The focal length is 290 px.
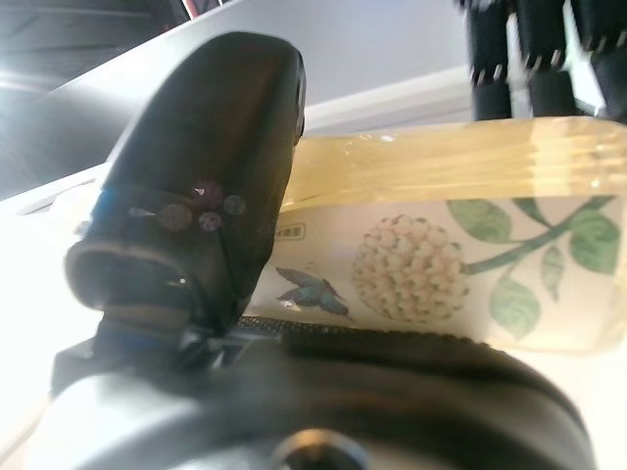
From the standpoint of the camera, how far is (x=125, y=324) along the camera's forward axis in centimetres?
5.9

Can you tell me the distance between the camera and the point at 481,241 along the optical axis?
0.072 m

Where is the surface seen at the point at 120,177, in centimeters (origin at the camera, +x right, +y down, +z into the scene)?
(-3.1, -1.0, 5.4)

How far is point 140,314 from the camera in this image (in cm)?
5.9

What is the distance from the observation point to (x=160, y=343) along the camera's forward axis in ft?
0.192

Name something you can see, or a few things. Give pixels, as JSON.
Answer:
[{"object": "clear pale-yellow drink bottle", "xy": [460, 245]}]

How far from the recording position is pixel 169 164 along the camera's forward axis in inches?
2.19

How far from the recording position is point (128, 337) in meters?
0.058

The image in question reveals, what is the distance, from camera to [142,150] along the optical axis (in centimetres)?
5.6

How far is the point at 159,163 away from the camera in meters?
0.055
